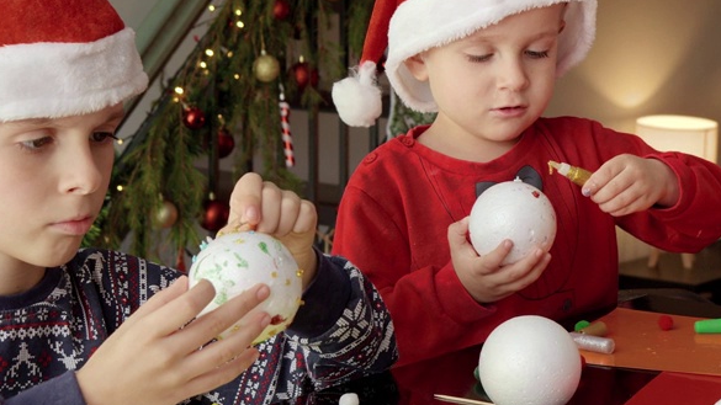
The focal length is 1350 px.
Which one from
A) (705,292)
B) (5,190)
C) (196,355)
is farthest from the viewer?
(705,292)

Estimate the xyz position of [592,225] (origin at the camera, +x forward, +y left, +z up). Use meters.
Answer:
(1.87, -0.32, -0.03)

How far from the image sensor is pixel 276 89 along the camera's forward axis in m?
3.28

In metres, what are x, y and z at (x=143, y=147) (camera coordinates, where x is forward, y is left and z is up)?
(3.30, 0.51, 0.13)

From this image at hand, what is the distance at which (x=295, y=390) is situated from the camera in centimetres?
147

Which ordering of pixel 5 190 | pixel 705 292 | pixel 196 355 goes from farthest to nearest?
1. pixel 705 292
2. pixel 5 190
3. pixel 196 355

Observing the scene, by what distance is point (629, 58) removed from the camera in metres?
4.39

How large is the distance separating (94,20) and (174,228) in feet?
6.27

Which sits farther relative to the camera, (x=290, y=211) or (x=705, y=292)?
(x=705, y=292)

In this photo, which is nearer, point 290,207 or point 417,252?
point 290,207

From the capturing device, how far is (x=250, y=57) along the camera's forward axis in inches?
126

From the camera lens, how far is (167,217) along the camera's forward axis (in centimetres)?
323

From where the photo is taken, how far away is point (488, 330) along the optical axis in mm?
1610

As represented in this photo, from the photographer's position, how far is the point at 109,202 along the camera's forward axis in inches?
130

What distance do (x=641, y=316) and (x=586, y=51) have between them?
0.51 m

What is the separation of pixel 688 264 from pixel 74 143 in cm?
322

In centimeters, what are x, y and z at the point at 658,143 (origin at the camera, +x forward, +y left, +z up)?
(422, -94, 19)

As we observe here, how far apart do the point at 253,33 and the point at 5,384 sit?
189 centimetres

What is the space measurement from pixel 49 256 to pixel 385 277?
20.2 inches

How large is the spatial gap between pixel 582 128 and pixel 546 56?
0.21m

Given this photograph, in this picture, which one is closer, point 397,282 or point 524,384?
point 524,384

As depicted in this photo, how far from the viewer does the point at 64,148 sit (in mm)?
1388

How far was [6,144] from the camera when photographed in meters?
1.37
